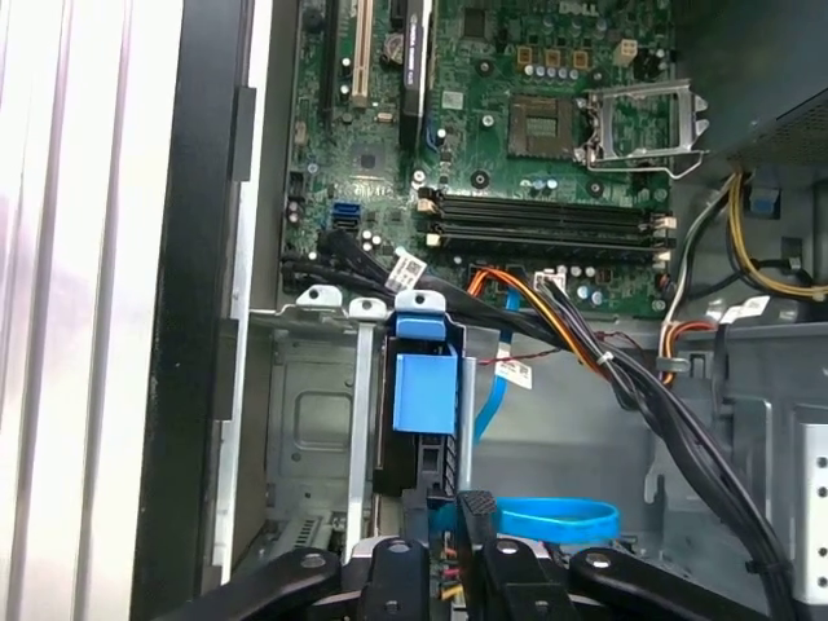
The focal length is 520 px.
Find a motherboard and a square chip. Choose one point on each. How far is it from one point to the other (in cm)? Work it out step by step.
Motherboard: at (446, 115), depth ≈ 32.8 cm
Square chip: at (538, 119), depth ≈ 33.0 cm
Gap across the image ≈ 6.0 cm
Depth gap = 33.0 - 32.8 = 0.2 cm
Straight-line distance = √(gap across the image² + depth gap²) = √(6.0² + 0.2²) = 6.0 cm
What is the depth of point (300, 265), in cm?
27.9
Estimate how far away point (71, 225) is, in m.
0.33
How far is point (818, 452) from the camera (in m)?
0.18
